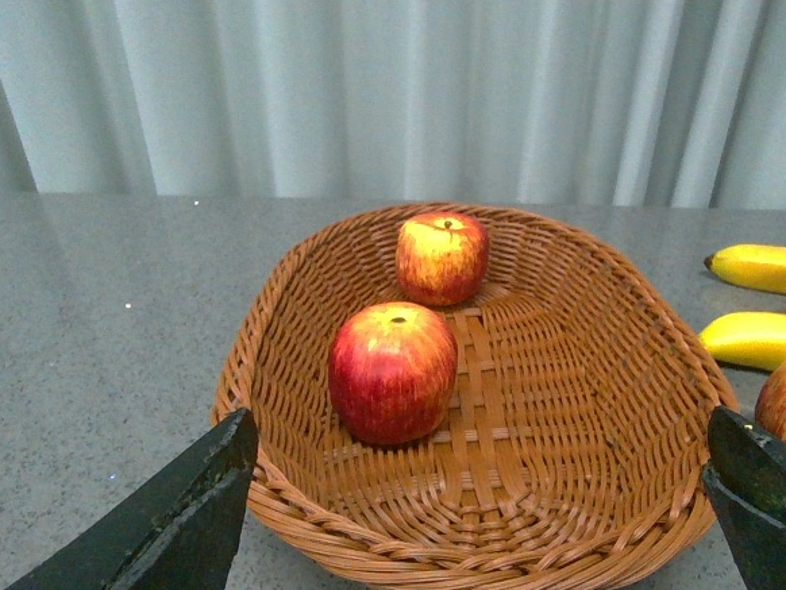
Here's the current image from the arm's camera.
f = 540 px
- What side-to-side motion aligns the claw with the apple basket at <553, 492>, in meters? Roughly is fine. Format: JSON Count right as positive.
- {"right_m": 0.05}
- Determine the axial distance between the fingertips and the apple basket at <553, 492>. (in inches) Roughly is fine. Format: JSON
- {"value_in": 4}
